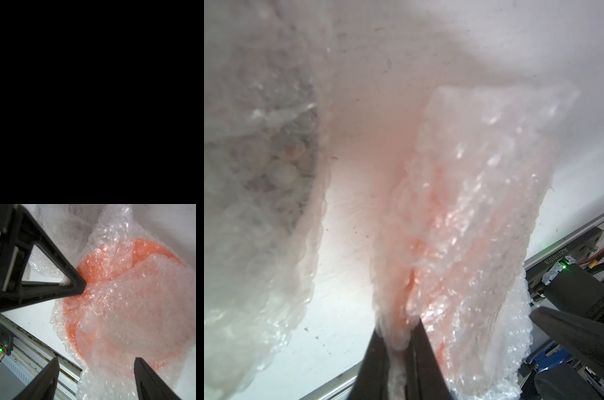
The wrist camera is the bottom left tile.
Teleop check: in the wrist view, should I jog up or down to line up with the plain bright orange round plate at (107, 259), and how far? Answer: 73 millimetres up
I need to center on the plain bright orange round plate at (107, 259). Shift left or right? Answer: Right
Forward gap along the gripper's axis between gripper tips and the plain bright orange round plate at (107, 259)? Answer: Approx. 60 millimetres
